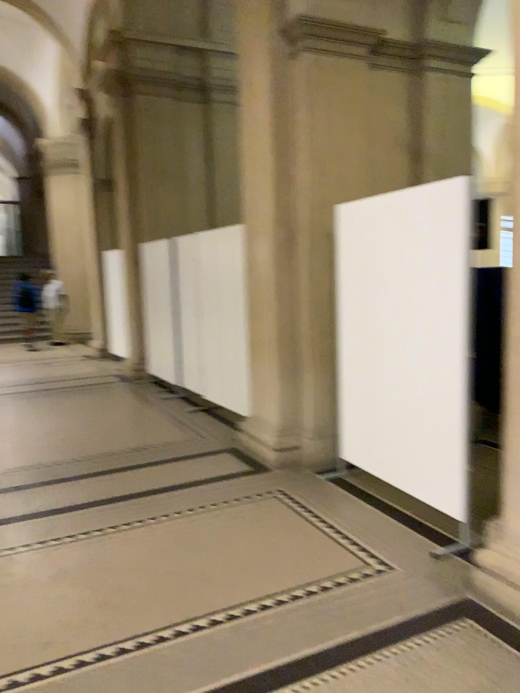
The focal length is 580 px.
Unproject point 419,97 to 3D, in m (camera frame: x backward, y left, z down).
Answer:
(-4.61, -1.27, -1.98)

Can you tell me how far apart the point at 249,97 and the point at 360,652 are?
371cm

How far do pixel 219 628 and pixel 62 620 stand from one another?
697 mm

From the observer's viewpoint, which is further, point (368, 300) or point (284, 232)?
point (284, 232)

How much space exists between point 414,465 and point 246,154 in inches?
102

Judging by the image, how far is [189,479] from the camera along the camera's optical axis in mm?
4160

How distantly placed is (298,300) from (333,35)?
191cm

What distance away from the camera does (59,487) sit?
4.07 meters

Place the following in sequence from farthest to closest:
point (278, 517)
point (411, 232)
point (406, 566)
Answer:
point (278, 517) → point (411, 232) → point (406, 566)

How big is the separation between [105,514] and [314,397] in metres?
1.69

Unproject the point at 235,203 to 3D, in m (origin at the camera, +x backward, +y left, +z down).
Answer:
(-4.86, 0.22, -1.20)

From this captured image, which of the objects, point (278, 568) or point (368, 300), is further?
point (368, 300)

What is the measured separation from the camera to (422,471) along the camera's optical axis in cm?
330

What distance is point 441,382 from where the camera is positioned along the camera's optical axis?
310 cm

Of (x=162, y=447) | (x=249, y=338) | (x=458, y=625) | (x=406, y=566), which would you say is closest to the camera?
(x=458, y=625)

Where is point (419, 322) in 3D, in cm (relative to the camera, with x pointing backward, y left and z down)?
(-320, -88, -12)

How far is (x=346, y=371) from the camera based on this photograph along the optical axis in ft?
12.9

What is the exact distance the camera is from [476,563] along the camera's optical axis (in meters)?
2.61

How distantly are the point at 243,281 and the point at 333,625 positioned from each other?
278 cm

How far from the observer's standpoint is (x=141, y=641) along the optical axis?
7.72 feet

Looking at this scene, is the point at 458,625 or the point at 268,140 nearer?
the point at 458,625

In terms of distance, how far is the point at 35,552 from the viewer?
10.3 feet

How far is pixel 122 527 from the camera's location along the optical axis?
3404mm
